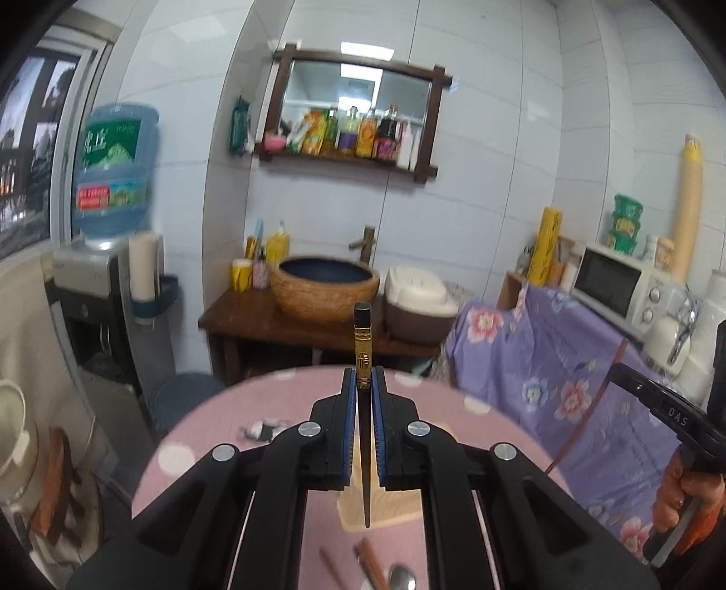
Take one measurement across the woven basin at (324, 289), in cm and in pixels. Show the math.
True size ≈ 35.8 cm
Opposite edges: (269, 289), (378, 290)
Apparent size = √((378 - 269)² + (290 - 289)²) = 109 px
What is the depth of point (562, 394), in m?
0.76
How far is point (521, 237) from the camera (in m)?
1.23
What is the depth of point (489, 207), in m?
1.17
